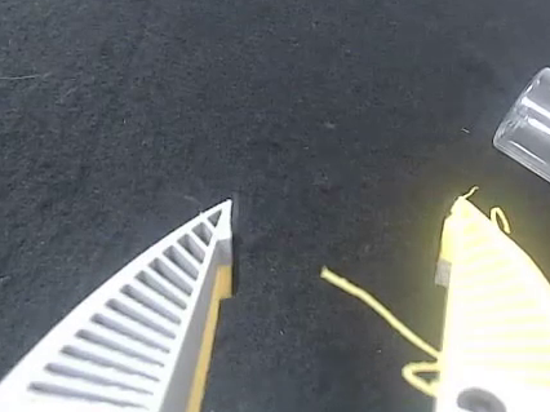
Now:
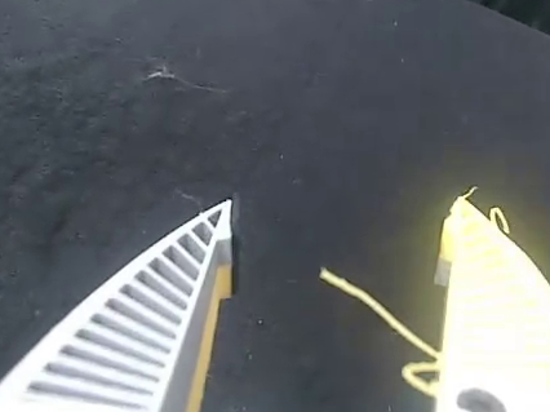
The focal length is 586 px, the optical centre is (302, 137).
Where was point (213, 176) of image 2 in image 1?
[51, 165]
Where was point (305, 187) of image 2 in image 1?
[155, 146]
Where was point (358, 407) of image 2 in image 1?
[248, 342]
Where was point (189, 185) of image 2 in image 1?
[25, 183]
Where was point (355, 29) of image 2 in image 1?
out of view
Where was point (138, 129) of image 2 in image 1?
out of view
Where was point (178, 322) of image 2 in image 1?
on the gripper
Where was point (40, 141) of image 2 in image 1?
out of view
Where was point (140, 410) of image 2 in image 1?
on the gripper
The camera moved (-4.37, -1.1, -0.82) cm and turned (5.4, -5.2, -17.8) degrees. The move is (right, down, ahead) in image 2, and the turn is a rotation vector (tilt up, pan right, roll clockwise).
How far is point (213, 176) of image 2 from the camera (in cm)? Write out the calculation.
In image 1: (51, 165)
Lens distortion: small
Without the rotation = (51, 165) rotated by (-5.4, 5.2, 17.8) degrees = (105, 150)
Parallax in x = 105 − 213 = -108 px
Pixels from centre = 105 − 302 = -197 px
Depth = (focal length × move right − pixels from centre × move ahead) ÷ parallax = (586 × (-4.37) − (-197) × (-0.82)) ÷ (-108) = (-2560.82 − 161.54) ÷ (-108) = -2722.36 ÷ (-108) = 25.2 cm
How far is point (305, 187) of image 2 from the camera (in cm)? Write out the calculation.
In image 1: (155, 146)
Lens distortion: small
Without the rotation = (155, 146) rotated by (-5.4, 5.2, 17.8) degrees = (205, 163)
Parallax in x = 205 − 305 = -100 px
Pixels from centre = 205 − 302 = -97 px
Depth = (focal length × move right − pixels from centre × move ahead) ÷ parallax = (586 × (-4.37) − (-97) × (-0.82)) ÷ (-100) = (-2560.82 − 79.54) ÷ (-100) = -2640.36 ÷ (-100) = 26.4 cm
